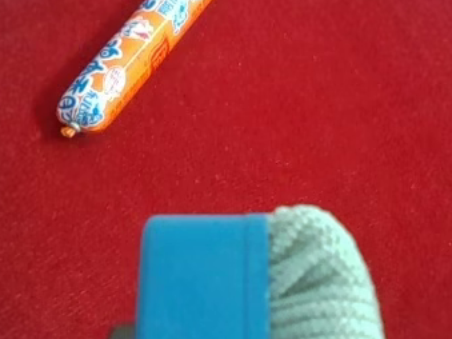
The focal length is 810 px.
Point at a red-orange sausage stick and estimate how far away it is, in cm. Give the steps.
Position in the image: (147, 36)
Opposite edges: (125, 24), (165, 57)
Size in the image = √((165 - 125)² + (57 - 24)²) = 52 px
Physical size ≈ 3.0 cm
Depth = focal length × physical size / size in the image = 810 × 3.0 / 52 = 46.7 cm
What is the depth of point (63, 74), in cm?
44.2
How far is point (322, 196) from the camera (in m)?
0.489
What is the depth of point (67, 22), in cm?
45.6
